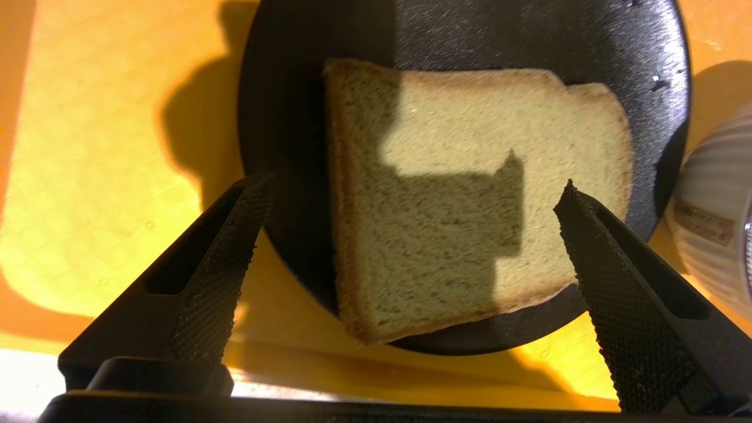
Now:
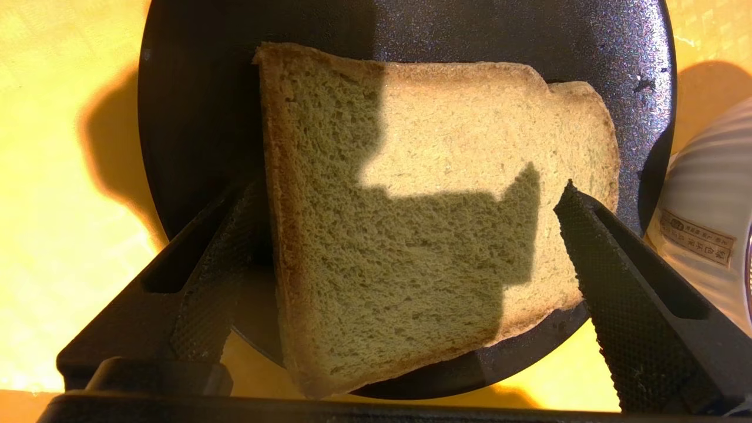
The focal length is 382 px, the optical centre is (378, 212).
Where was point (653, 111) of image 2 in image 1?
[669, 109]
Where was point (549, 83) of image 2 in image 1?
[567, 85]
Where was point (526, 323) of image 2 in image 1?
[544, 294]
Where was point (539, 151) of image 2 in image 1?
[557, 144]
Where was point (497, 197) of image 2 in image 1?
[519, 184]
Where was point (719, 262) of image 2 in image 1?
[721, 243]
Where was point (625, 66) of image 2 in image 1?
[642, 68]
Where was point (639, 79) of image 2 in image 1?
[655, 79]
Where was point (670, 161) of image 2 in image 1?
[686, 154]
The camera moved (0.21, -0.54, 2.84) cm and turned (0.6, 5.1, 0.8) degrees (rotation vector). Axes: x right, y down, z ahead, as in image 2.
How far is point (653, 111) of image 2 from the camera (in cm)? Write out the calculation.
Match in image 1: (669, 109)
Lens distortion: small
With the camera's turn undone = (669, 109) rotated by (-0.6, -5.1, -0.8) degrees = (617, 116)
Parallax in x = 617 - 653 = -36 px
Pixels from centre = 617 - 378 = 239 px
Depth = (focal length * move right - pixels from centre * move ahead) / parallax = (382 * 0.21 - 239 * 2.84) / (-36) = (80.22 - 678.76) / (-36) = -598.54 / (-36) = 16.6 cm
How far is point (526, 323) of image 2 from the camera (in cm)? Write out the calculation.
Match in image 1: (544, 294)
Lens distortion: small
With the camera's turn undone = (544, 294) rotated by (-0.6, -5.1, -0.8) degrees = (506, 293)
Parallax in y = 293 - 323 = -30 px
Pixels from centre = 293 - 212 = 81 px
Depth = (focal length * move down - pixels from centre * move ahead) / parallax = (382 * (-0.54) - 81 * 2.84) / (-30) = (-206.28 - 230.04) / (-30) = -436.32 / (-30) = 14.5 cm
